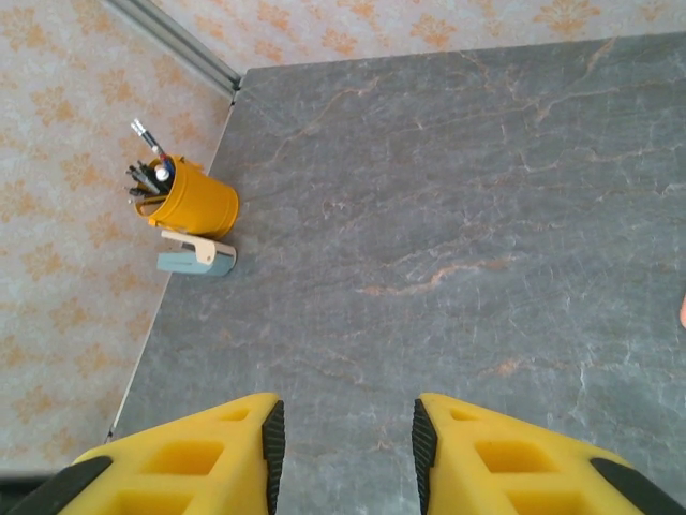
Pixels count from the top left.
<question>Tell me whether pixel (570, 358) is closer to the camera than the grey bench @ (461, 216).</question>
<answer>Yes.</answer>
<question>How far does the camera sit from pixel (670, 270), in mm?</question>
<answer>341 mm.</answer>
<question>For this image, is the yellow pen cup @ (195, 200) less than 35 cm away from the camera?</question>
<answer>No.</answer>
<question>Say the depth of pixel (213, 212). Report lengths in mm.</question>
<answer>614 mm.</answer>
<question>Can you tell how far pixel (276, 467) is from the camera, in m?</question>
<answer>0.086 m.</answer>
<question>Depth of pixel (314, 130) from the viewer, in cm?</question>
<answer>60.4 cm.</answer>
